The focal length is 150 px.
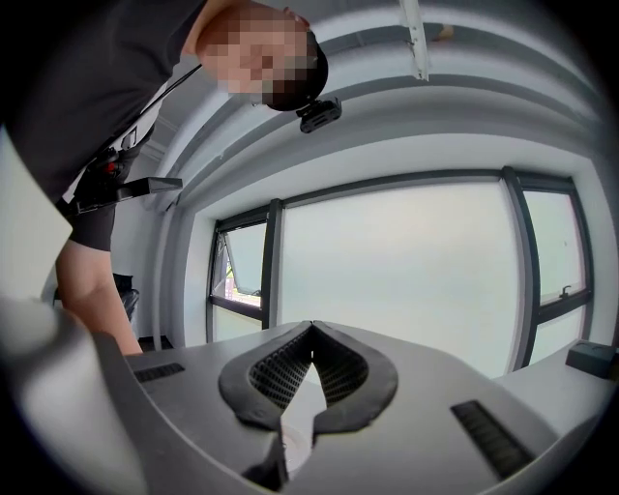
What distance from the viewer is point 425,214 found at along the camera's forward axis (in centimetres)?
69.7

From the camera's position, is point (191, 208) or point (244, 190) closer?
point (244, 190)

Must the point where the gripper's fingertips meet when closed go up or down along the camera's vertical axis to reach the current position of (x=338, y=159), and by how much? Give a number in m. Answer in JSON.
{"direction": "up", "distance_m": 0.493}

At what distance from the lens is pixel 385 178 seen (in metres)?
0.76

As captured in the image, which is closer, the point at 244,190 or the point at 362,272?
the point at 362,272

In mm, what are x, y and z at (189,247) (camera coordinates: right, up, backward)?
(-1218, 7, -1211)

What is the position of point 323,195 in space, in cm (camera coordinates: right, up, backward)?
(7.8, 34.4, -93.6)

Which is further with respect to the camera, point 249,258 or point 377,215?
point 249,258

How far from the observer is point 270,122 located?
0.70 meters

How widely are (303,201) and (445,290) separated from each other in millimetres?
1027

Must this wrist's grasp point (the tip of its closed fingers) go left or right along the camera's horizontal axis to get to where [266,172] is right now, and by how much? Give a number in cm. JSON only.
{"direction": "left", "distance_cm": 26.8}

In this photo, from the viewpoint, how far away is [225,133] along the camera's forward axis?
648 mm

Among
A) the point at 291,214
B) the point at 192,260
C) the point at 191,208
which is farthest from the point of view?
the point at 191,208

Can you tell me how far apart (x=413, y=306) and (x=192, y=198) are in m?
2.22

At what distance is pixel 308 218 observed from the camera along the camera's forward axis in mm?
1026

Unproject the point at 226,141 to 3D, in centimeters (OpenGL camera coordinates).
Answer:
(-51.2, 64.1, -69.9)

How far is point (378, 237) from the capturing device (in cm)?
79.7

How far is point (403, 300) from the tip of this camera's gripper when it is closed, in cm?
79.1

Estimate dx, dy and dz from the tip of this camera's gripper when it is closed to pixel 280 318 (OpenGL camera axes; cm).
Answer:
(-21.2, -45.1, -86.7)

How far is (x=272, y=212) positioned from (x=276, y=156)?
1.331 ft

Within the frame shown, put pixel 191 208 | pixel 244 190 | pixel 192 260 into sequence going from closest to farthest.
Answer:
pixel 244 190 → pixel 192 260 → pixel 191 208

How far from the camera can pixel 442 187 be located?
0.66m

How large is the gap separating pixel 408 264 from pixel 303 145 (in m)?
0.87

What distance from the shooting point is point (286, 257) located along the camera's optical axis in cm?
104.8

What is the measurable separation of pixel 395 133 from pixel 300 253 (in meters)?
0.86

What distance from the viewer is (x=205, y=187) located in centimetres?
120.6

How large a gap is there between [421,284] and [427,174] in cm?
61.2
